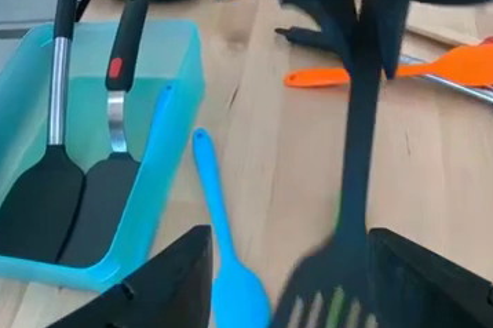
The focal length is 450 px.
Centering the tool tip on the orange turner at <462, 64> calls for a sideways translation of 6.9 inches to the right.
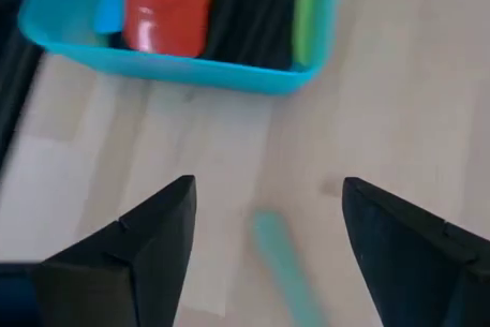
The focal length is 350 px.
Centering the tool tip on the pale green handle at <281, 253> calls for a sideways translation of 0.7 inches to the right.
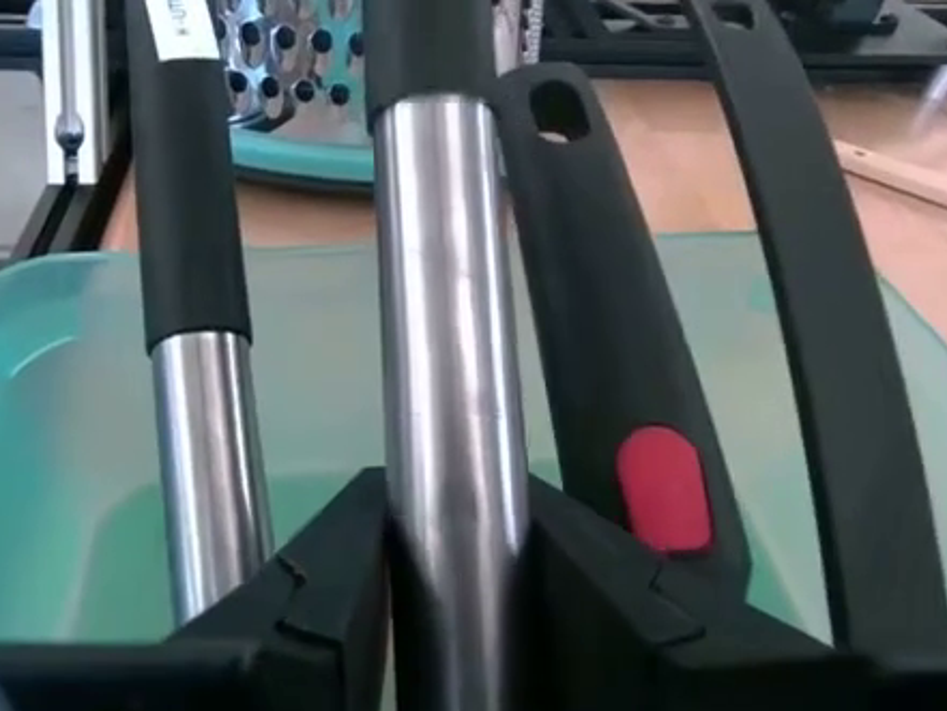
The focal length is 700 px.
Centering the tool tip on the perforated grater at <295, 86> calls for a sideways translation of 1.8 inches to the left.
